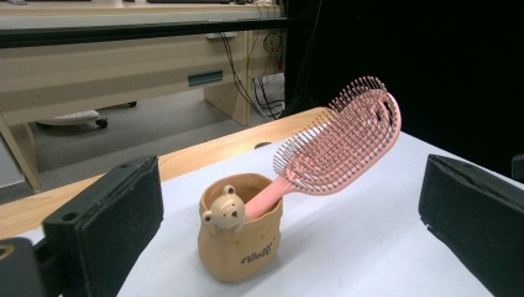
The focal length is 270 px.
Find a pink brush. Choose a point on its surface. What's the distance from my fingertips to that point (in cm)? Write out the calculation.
Where the fingertips would meet: pixel (285, 166), depth ≈ 11.4 cm
Pink brush: pixel (326, 156), depth ≈ 24.6 cm
Forward = object depth - fingertip depth = 24.6 - 11.4 = 13.2 cm
Right of the fingertips ≈ 4.9 cm
Down from the fingertips ≈ 0.0 cm
Distance = sqrt(forward^2 + right^2 + down^2) = sqrt(13.2^2 + 4.9^2 + 0.0^2) = 14.1 cm
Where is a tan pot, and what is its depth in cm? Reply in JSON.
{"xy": [235, 253], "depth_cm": 23.8}
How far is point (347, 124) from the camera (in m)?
0.248
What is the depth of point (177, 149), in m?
1.581
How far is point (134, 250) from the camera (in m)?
0.073
